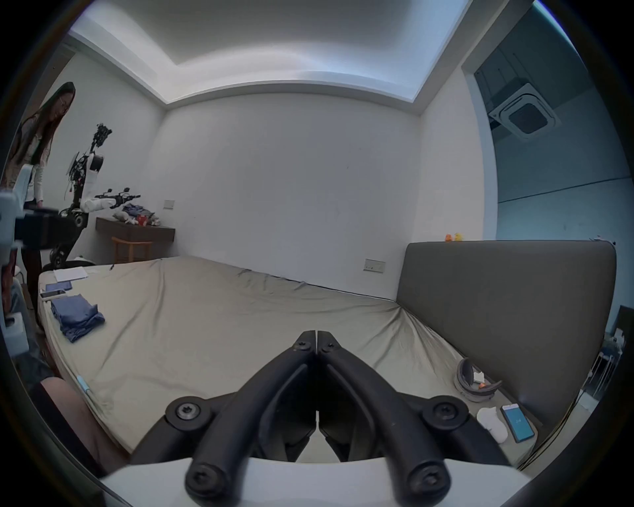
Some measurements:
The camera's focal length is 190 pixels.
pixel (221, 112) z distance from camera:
60.6in.
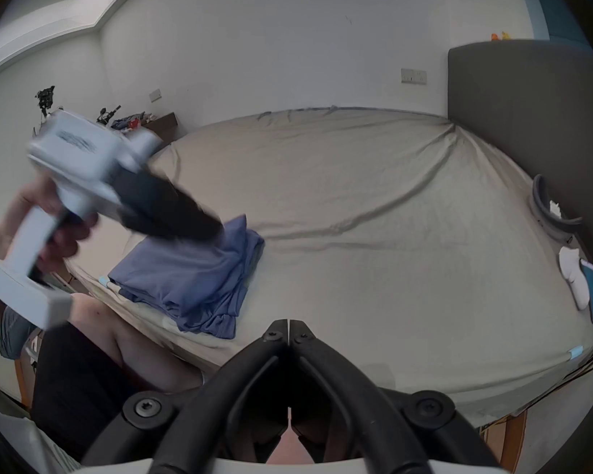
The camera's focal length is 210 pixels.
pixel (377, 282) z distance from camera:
9.3in.
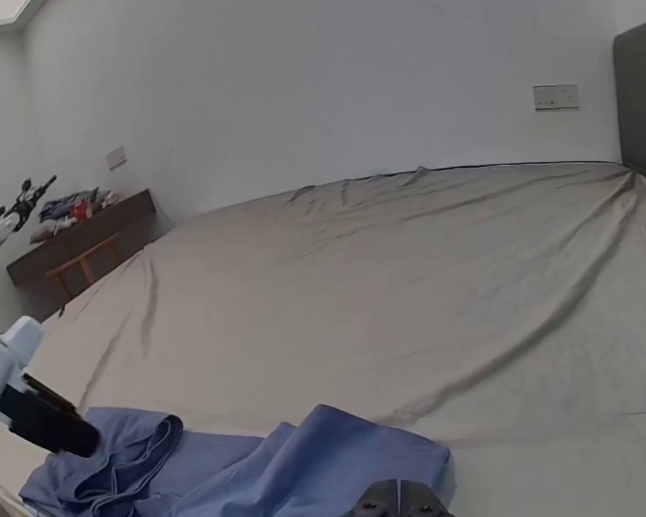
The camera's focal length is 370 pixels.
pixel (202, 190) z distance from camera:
72.6in.
